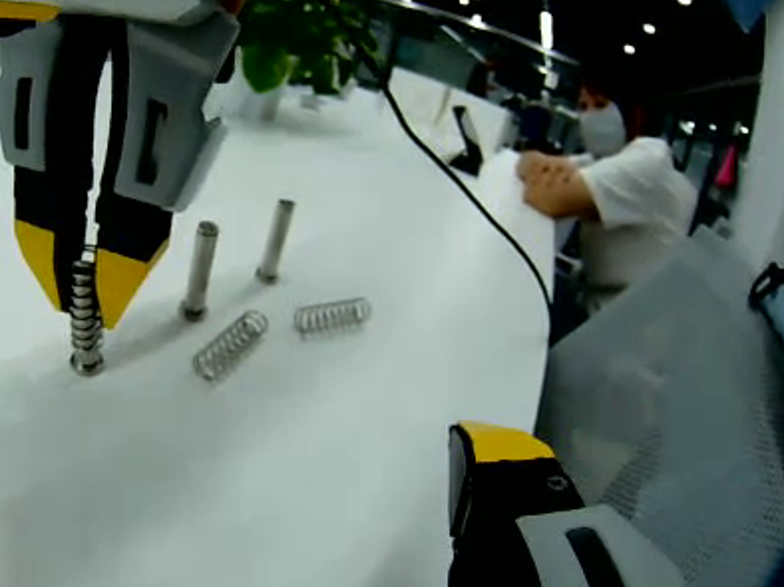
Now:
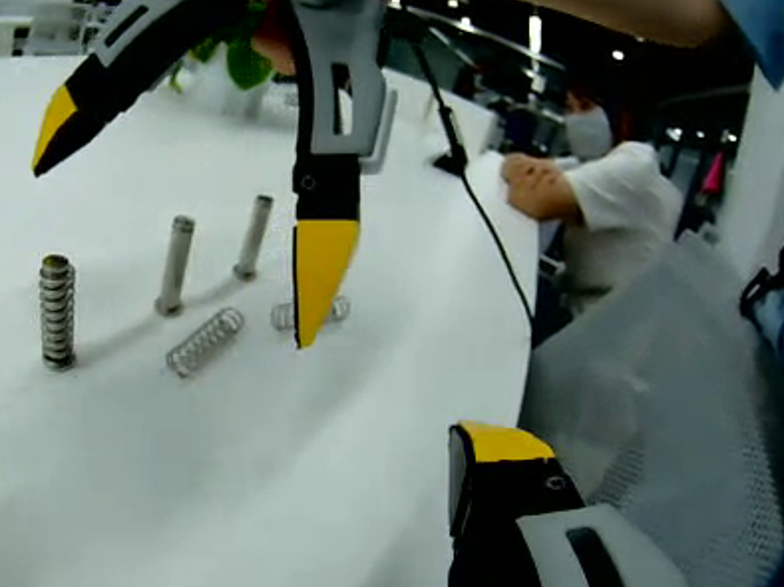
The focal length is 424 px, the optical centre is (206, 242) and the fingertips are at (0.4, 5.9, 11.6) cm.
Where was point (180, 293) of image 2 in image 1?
[204, 297]
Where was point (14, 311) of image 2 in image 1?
[40, 318]
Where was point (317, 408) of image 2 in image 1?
[338, 409]
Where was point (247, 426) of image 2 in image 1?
[272, 427]
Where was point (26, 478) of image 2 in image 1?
[47, 480]
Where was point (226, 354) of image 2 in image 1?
[251, 357]
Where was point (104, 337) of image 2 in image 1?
[131, 342]
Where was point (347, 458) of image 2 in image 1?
[368, 458]
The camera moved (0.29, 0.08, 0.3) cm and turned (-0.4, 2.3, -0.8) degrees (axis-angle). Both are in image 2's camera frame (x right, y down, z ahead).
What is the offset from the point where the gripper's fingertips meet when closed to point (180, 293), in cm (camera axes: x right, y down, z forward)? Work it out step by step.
In image 1: (204, 297)
Lens distortion: small
Corrected for the turn = (204, 297) rotated by (0.4, -2.3, 0.8) degrees = (186, 294)
Shift in x = 186 - 180 = 6 px, too small to triangulate
Depth ~ 24.3 cm
Right of the camera = (x - centre x) * depth / focal length = (180 - 206) * 24.3 / 424 = -1.5 cm
Down from the camera = (y - centre y) * depth / focal length = (293 - 242) * 24.3 / 424 = 2.9 cm
From the fingertips = (right, down, depth) - fingertips = (-1.5, 2.9, 24.3) - (0.4, 5.9, 11.6) = (-1.9, -3.0, 12.7) cm
Between the fingers? no
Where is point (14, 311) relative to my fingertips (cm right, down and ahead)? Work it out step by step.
In image 1: (40, 318)
Lens distortion: too large to triangulate
Depth ~ 21.7 cm
Right of the camera ~ -10.7 cm
Down from the camera ~ 3.8 cm
From the fingertips = (right, down, depth) - fingertips = (-10.7, 3.8, 21.7) - (0.4, 5.9, 11.6) = (-11.1, -2.1, 10.1) cm
Between the fingers? no
